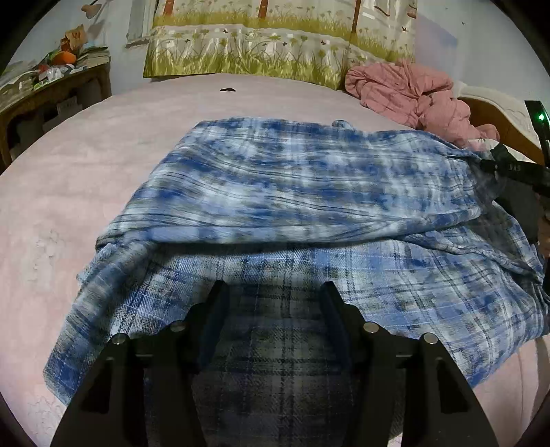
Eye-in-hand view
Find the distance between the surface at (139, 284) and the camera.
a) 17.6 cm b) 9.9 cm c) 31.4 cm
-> b)
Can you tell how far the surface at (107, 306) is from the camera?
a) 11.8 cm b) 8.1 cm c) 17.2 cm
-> b)
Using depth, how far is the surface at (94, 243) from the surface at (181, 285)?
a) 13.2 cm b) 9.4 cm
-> b)
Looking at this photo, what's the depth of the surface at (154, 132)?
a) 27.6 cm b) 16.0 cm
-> a)
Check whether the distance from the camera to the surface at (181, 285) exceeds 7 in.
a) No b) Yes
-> a)
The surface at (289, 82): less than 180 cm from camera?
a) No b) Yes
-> b)
